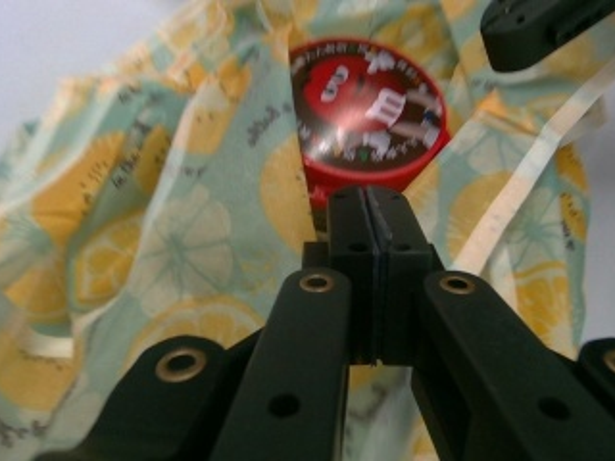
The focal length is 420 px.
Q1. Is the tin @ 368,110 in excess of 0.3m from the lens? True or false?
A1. False.

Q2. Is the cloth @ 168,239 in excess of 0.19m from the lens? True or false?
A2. False.

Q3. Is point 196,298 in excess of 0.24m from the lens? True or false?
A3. False.

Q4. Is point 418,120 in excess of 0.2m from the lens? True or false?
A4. False.

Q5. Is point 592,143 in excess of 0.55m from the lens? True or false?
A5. False.

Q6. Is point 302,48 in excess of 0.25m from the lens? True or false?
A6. False.

